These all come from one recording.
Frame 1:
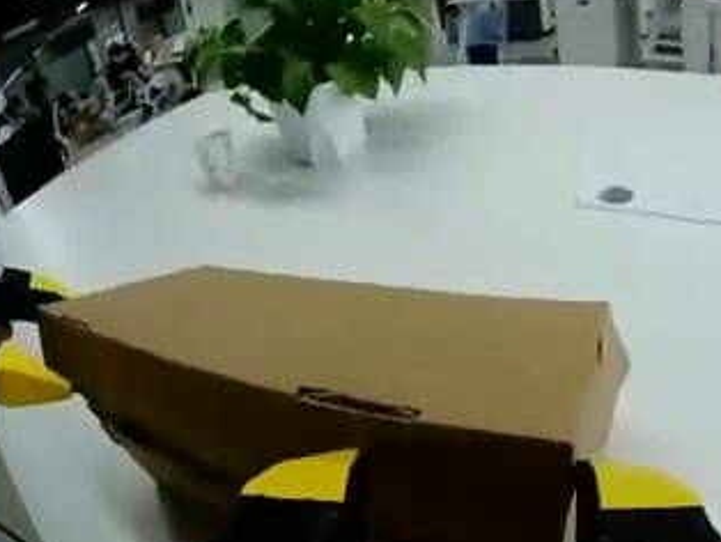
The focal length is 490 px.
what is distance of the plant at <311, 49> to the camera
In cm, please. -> 60.6
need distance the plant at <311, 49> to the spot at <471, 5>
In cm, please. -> 381.7
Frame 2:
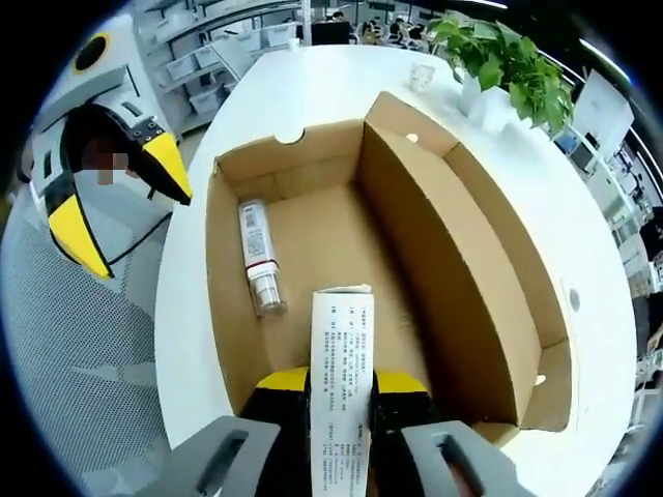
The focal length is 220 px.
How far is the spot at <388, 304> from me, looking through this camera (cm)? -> 19.7
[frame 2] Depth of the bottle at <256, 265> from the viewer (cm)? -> 18.1
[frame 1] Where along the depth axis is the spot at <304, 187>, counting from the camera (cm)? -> 69.2
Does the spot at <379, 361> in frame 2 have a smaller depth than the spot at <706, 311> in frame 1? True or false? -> true
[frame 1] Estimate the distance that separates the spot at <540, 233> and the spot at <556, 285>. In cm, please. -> 8.6
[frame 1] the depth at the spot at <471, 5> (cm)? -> 369.9
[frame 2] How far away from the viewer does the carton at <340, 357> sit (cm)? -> 8.8
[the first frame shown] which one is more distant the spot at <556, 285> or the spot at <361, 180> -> spot at <361, 180>
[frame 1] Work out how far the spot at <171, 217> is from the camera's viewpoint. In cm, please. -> 74.3
